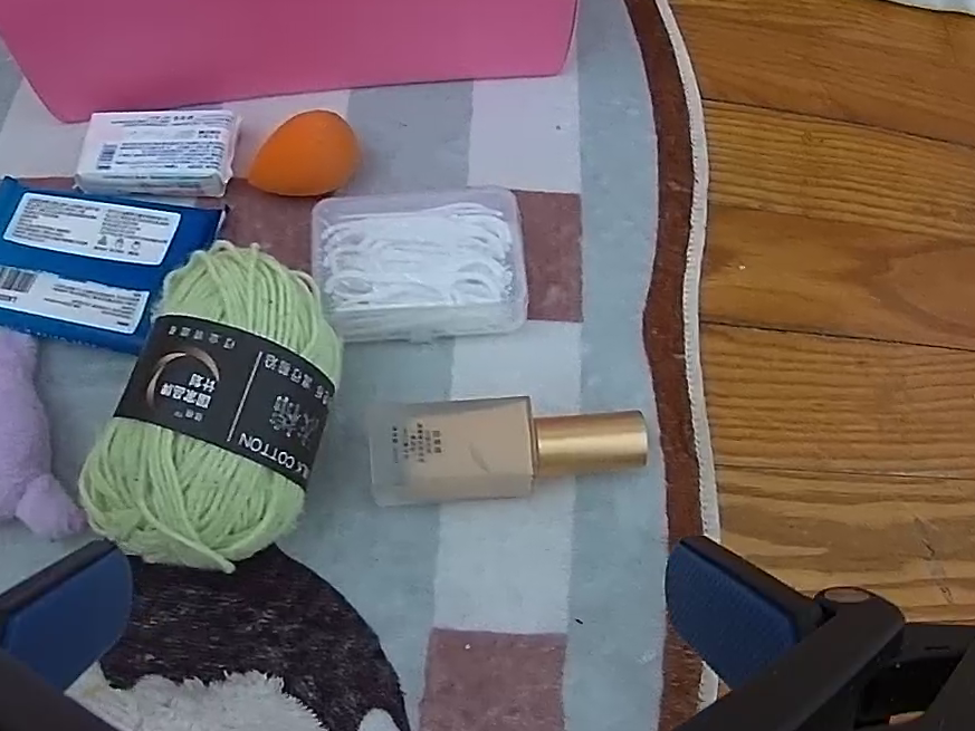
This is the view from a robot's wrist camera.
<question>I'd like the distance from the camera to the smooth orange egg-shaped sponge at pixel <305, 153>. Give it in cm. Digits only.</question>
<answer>37</answer>
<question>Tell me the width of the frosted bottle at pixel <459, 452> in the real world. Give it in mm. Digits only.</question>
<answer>39</answer>
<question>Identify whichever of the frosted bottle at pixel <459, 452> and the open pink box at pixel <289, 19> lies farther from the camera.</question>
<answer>open pink box</answer>
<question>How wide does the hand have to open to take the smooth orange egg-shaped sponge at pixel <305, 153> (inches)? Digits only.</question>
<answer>2</answer>
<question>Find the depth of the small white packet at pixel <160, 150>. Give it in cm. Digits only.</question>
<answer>39</answer>
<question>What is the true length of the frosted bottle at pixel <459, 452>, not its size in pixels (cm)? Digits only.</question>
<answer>11</answer>
